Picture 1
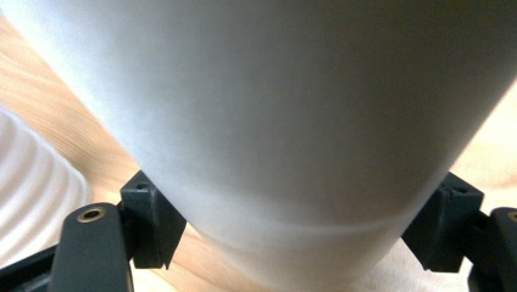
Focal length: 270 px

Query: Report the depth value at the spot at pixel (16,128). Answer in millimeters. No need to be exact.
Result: 129
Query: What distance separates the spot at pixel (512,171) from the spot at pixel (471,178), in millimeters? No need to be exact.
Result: 21
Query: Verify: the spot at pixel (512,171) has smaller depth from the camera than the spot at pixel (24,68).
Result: yes
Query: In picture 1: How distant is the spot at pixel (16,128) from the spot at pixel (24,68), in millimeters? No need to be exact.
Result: 198
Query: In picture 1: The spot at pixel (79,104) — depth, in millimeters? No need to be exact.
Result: 218
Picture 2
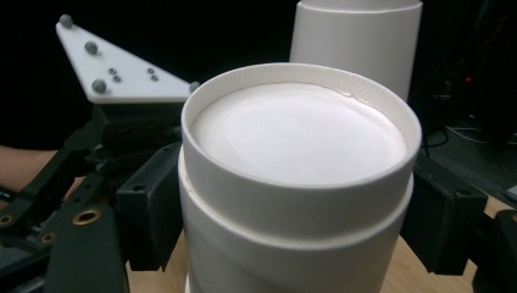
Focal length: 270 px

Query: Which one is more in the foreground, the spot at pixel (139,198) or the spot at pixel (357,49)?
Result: spot at pixel (139,198)
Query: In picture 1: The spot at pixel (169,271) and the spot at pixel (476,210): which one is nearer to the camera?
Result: spot at pixel (476,210)
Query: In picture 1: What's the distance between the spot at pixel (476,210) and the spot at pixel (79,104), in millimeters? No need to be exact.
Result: 259
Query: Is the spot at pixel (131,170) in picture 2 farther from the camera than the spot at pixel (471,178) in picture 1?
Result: yes
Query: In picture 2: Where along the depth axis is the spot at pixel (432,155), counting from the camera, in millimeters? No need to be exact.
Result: 1563
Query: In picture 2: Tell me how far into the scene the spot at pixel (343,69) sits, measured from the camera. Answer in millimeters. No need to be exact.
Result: 139
